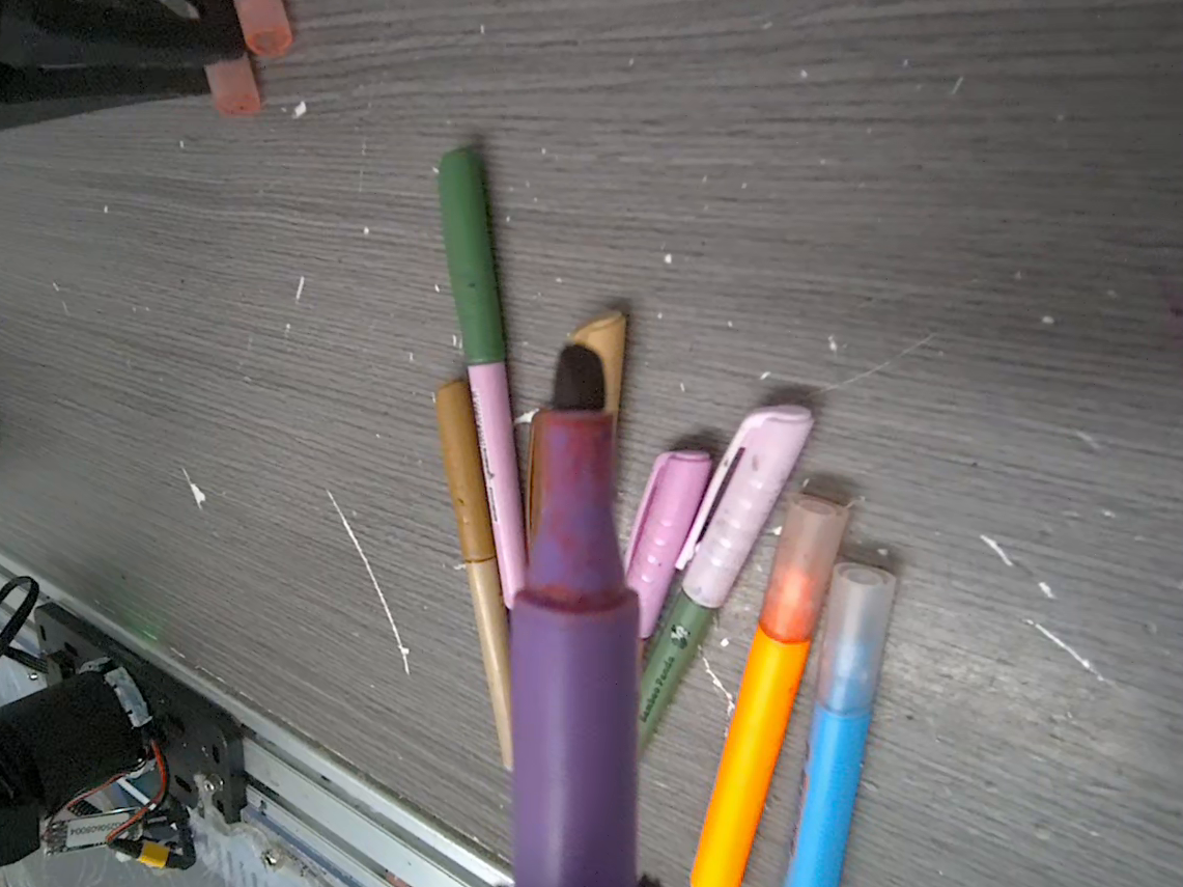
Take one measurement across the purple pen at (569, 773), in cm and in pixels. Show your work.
Physical size ≈ 1.3 cm
Edges: (513, 773), (637, 773)
Size in pixels = 637 - 513 = 124 px
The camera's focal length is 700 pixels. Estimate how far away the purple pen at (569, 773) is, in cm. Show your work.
Depth = focal length · physical size / size in pixels = 700 · 1.3 / 124 = 7.3 cm
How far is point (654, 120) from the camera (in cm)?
18.5
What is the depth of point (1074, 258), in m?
0.15
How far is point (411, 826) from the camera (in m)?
0.32
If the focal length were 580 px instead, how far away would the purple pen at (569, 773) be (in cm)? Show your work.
Depth = focal length · physical size / size in pixels = 580 · 1.3 / 124 = 6.1 cm
